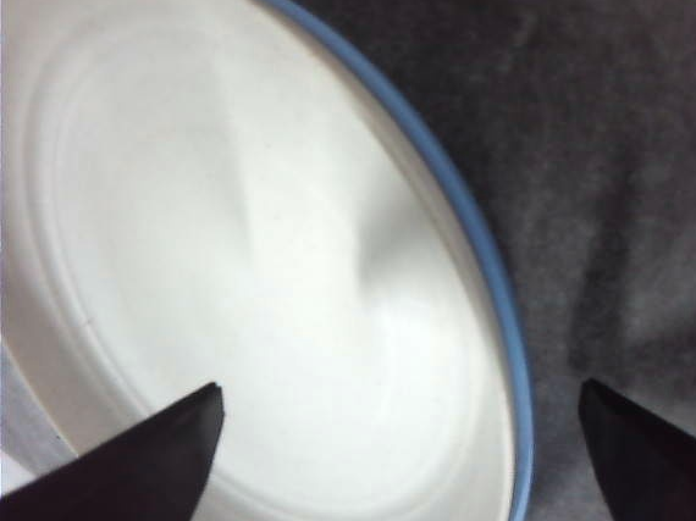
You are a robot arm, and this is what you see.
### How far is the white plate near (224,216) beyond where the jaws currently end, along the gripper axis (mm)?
Roughly 61 mm.

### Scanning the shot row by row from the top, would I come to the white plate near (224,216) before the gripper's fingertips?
Yes.

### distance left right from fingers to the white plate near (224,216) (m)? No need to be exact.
Estimate: 0.06 m left.

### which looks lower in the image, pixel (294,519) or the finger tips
In the image, pixel (294,519) appears lower than the finger tips.

